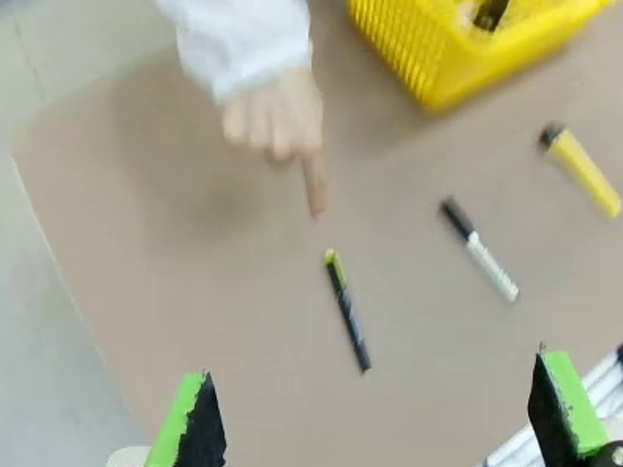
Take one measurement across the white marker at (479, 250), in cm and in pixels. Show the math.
Actual span ≈ 13.6 cm
Edge pixels: (444, 202), (514, 299)
Span in pixels = √((514 - 444)² + (299 - 202)²) = 120 px
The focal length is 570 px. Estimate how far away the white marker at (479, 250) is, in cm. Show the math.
Distance from the camera = focal length · actual span / span in pixels = 570 · 13.6 / 120 = 64.6 cm
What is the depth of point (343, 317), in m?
0.581
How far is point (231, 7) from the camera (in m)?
0.455
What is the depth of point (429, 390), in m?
0.567
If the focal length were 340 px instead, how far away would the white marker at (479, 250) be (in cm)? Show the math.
Distance from the camera = focal length · actual span / span in pixels = 340 · 13.6 / 120 = 38.5 cm
